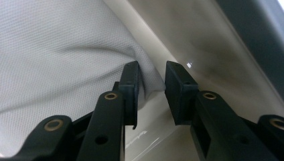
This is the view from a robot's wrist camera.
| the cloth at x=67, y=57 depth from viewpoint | 11.2 cm |
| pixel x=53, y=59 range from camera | 10.9 cm |
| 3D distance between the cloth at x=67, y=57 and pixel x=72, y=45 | 1.0 cm |
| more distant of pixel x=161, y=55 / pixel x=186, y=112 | Pixel x=161, y=55 |
